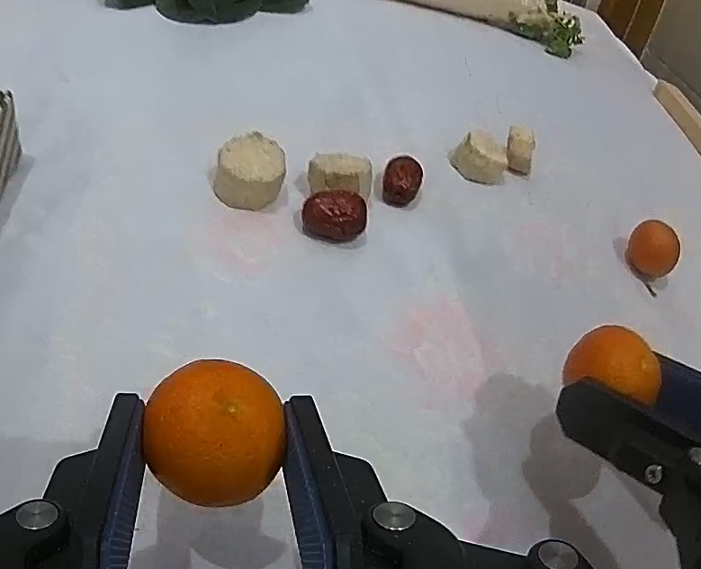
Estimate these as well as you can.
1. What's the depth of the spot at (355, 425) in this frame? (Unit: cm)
18.4 cm
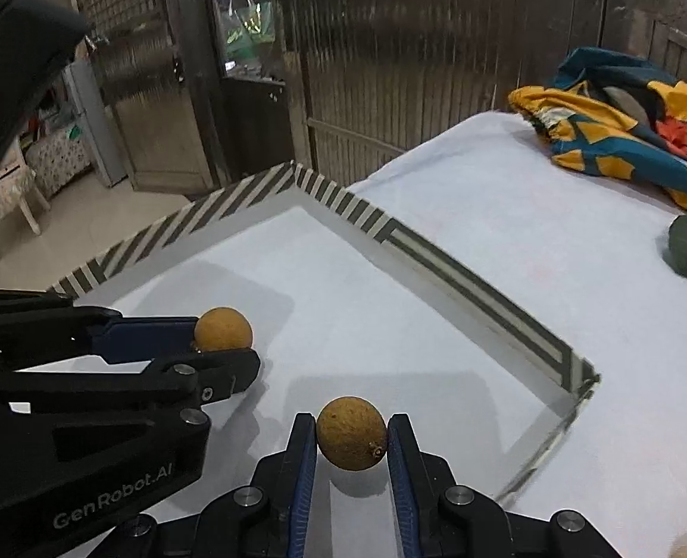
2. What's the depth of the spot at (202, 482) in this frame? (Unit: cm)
12.6 cm
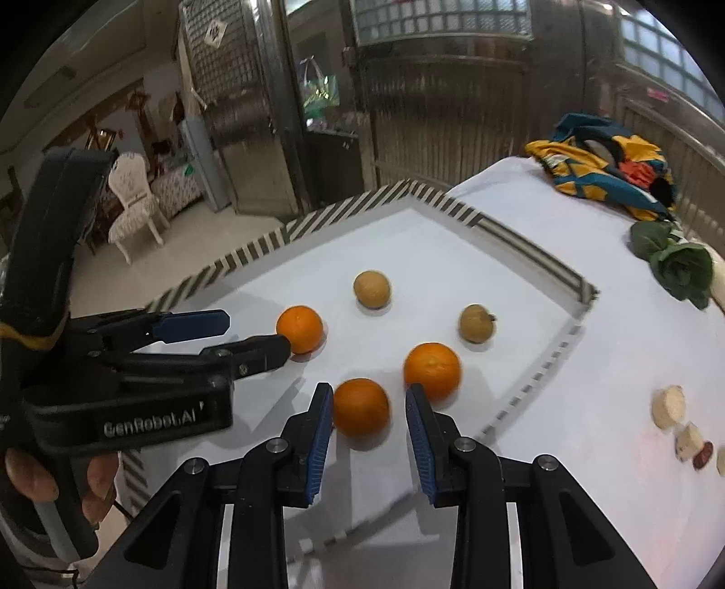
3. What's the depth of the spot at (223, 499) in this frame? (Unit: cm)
6.2 cm
